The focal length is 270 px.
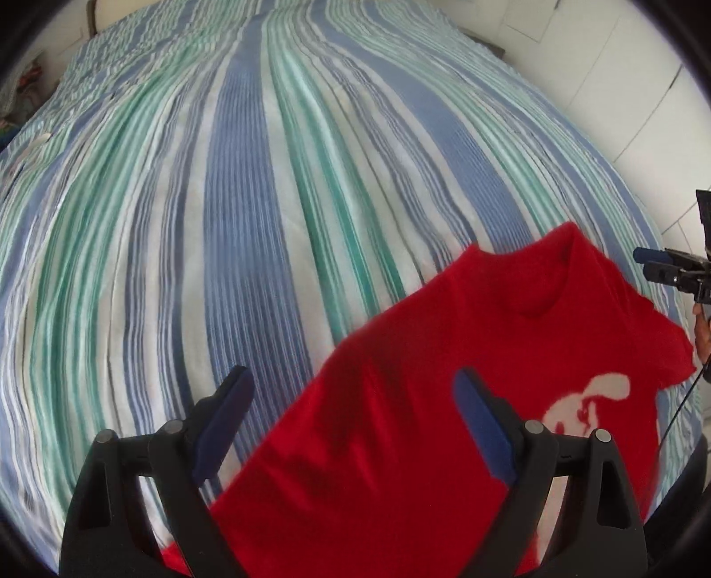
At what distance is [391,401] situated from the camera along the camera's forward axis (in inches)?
5.11

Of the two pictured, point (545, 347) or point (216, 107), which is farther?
point (216, 107)

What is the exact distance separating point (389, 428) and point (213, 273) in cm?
12.8

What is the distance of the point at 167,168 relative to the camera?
17.4 centimetres

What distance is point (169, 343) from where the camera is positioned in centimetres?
12.5

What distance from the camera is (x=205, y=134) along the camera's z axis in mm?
195

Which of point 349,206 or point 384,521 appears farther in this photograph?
point 349,206

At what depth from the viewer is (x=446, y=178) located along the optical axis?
0.205 m

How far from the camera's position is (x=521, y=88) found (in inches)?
15.31

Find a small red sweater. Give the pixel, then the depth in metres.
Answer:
[444, 378], 0.138 metres

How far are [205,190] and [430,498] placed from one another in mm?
241

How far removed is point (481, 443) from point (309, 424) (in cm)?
7.9

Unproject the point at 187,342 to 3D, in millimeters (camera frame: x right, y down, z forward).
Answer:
(-88, 25, 128)

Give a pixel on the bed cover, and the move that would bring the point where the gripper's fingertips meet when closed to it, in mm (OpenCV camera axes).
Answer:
(266, 177), offset (-61, -119, 47)

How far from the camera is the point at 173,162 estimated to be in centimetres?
17.7

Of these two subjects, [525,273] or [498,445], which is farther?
[525,273]

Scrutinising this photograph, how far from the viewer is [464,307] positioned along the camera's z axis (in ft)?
0.494

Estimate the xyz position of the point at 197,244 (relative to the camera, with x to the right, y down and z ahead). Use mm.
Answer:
(-97, -31, 151)

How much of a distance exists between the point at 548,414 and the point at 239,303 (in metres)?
0.206
